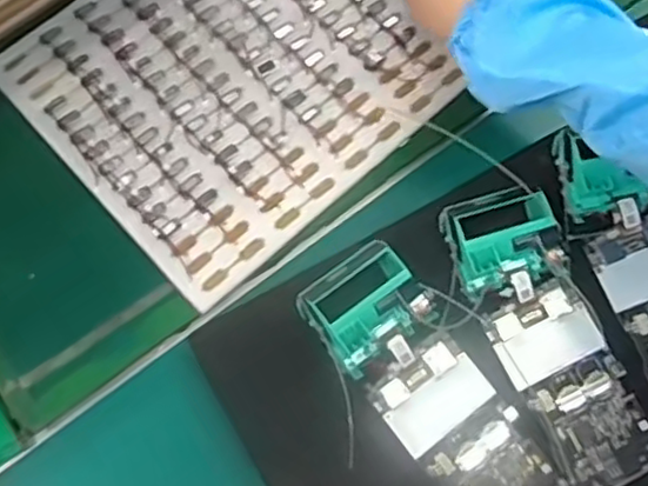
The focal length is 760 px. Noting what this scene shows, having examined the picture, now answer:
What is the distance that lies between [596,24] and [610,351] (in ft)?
0.667

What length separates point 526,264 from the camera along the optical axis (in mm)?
482

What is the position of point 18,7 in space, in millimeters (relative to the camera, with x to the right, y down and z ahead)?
(-213, -164, 537)

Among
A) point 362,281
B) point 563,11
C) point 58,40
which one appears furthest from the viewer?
point 58,40

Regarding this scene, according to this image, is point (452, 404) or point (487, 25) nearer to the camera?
point (487, 25)

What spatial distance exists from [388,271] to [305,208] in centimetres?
7.5

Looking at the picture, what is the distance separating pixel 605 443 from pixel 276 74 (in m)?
0.326

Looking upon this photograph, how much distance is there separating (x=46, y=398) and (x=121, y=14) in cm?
27.1

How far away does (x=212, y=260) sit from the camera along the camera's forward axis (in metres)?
0.490

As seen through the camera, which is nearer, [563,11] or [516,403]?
[563,11]

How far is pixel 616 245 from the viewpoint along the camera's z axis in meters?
0.500

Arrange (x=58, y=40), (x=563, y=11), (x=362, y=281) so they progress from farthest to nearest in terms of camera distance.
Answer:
(x=58, y=40) → (x=362, y=281) → (x=563, y=11)

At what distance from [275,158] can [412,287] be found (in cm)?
13.0

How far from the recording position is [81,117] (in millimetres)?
523

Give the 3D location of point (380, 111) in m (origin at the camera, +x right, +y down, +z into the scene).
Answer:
(0.039, -0.091, 0.521)

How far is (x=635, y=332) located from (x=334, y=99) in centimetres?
25.4

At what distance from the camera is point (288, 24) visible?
0.545 metres

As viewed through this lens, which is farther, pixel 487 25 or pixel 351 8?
pixel 351 8

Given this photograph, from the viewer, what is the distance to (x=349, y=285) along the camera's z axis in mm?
462

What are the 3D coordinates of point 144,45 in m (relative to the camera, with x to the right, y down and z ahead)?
(-0.127, -0.140, 0.540)

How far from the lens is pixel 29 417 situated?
47.1 centimetres

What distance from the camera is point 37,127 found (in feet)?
1.711

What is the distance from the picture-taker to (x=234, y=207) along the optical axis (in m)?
0.500
